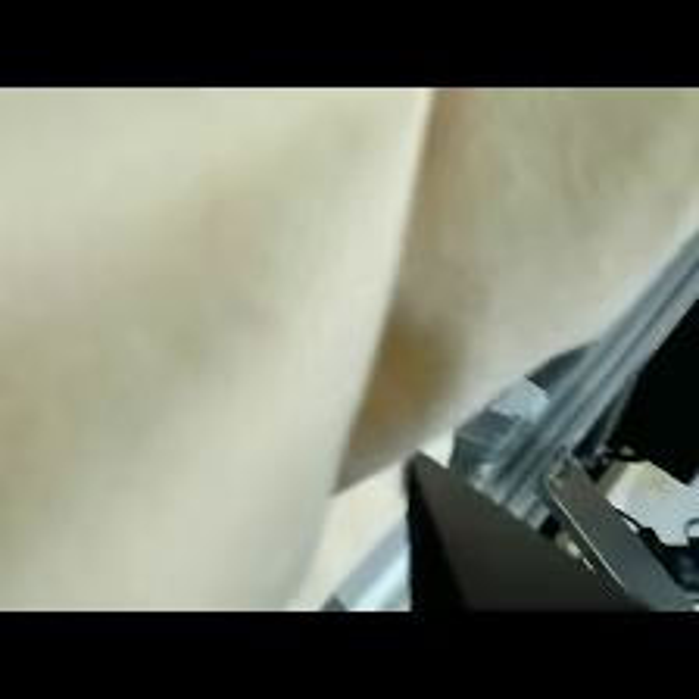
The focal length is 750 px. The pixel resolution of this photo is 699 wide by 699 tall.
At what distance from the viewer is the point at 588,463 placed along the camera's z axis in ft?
2.097

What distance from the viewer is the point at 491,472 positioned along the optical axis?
482mm

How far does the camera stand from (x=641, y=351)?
541mm

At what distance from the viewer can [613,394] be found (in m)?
0.533

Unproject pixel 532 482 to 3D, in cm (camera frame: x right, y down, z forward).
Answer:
(13.4, 7.9, 48.8)

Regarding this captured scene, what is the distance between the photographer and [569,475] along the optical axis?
48.7 cm

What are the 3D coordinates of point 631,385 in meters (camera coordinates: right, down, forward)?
(0.233, 0.019, 0.571)

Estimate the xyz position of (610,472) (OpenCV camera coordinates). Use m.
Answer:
(0.279, 0.110, 0.736)

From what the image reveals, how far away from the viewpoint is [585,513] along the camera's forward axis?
1.541 feet

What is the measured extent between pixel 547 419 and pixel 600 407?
0.157ft

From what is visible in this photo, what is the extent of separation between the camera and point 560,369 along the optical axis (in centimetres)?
50.8

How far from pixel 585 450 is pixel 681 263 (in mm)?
168

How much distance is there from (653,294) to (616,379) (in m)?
0.082

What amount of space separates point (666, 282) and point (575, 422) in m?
0.148

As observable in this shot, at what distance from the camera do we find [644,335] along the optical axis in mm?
547

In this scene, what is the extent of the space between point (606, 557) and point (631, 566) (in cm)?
1.7

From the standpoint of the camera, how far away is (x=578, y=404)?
515 millimetres
